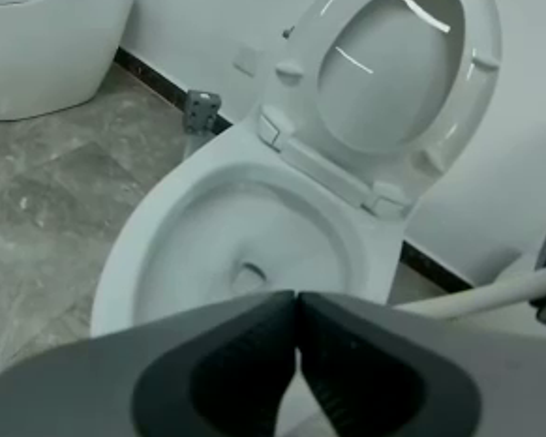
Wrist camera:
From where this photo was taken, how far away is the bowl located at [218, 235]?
about 55.2 cm
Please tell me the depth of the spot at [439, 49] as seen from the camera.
about 37.7 cm
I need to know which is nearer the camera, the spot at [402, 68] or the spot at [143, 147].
the spot at [402, 68]
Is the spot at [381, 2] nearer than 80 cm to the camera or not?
yes
